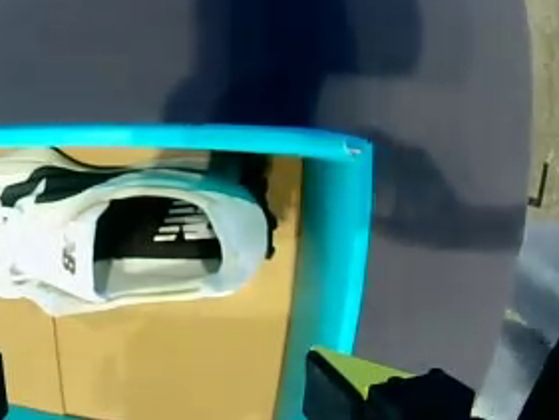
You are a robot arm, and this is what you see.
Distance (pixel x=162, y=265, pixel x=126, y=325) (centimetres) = 10
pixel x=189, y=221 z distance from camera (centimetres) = 29
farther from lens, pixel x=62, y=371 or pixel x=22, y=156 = pixel x=62, y=371
